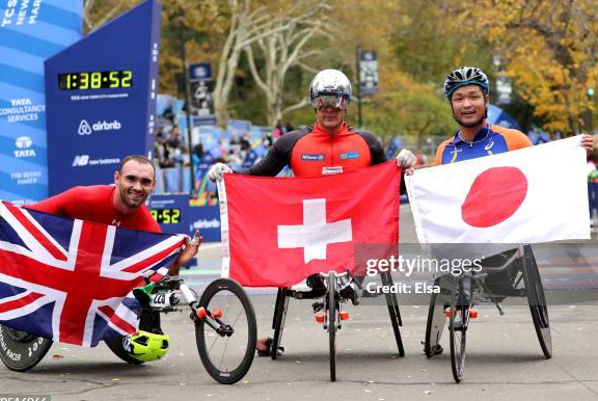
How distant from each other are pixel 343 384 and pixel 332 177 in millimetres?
1743

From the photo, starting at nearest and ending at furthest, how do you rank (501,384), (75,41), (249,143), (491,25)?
(501,384), (75,41), (491,25), (249,143)

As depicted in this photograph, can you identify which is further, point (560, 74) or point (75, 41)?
point (560, 74)

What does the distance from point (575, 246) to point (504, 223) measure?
720 cm

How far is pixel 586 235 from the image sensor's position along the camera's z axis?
983 centimetres

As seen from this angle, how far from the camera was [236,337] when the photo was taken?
30.0 feet

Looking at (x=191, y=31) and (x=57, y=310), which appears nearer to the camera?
(x=57, y=310)

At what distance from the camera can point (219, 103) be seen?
61.2 metres

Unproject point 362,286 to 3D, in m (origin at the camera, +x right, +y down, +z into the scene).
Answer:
(0.48, 0.65, 10.31)

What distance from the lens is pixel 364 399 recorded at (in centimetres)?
836

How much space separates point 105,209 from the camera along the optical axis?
9857 mm

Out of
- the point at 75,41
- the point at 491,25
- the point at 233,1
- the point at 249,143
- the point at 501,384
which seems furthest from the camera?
the point at 233,1

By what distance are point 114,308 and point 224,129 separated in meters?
52.7

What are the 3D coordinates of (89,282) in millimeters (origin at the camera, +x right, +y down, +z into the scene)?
(-1507, 587, 9778)

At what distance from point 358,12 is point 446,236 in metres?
56.5

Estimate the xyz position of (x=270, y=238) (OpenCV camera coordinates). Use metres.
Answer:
(-0.21, 0.28, 10.07)

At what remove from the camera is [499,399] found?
8226 mm

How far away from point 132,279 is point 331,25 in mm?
59197

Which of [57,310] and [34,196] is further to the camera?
[34,196]

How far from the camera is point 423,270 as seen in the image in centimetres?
980

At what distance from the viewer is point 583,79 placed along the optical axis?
107 feet

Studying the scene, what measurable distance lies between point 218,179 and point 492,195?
2.04 m

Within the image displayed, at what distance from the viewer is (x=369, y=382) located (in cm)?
903
